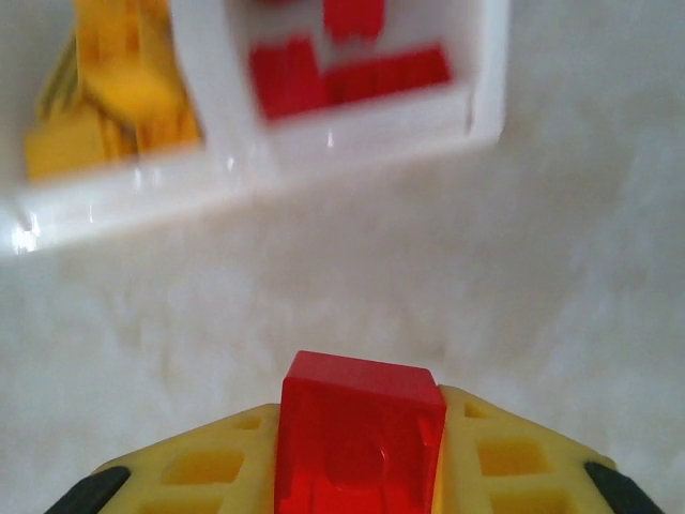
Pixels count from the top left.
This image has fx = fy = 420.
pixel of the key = Not in the image.
